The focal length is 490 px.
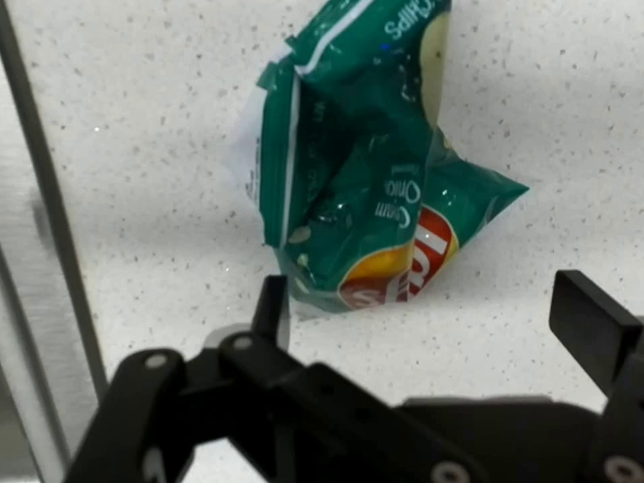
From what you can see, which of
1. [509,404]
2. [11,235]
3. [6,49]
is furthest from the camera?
[11,235]

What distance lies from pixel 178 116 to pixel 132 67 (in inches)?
1.00

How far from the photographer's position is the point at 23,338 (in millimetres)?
247

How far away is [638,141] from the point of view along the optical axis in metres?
0.244

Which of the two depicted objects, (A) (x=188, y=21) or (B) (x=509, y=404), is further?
(A) (x=188, y=21)

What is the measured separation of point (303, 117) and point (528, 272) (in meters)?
0.173

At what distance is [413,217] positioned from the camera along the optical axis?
0.174m

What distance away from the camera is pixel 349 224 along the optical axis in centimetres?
18.6

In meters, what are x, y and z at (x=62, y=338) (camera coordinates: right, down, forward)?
(-0.130, 0.048, 0.247)

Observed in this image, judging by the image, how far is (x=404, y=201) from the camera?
6.79 inches

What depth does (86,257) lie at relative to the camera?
0.233 m

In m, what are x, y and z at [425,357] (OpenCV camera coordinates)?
(0.062, 0.069, 0.290)

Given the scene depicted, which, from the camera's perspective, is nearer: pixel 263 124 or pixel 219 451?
pixel 263 124

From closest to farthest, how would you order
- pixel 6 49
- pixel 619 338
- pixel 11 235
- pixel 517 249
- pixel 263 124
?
pixel 619 338 < pixel 263 124 < pixel 6 49 < pixel 11 235 < pixel 517 249

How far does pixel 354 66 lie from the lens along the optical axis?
0.487 feet

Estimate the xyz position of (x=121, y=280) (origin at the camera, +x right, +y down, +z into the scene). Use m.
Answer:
(-0.098, 0.019, 0.241)

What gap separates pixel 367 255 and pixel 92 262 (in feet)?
0.446

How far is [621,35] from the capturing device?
0.218 metres

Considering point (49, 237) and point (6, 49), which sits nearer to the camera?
point (6, 49)

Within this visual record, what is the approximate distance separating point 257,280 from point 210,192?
52 millimetres

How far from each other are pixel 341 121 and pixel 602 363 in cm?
10.7

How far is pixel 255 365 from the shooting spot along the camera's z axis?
104 millimetres

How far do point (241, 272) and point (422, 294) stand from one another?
10.0 centimetres
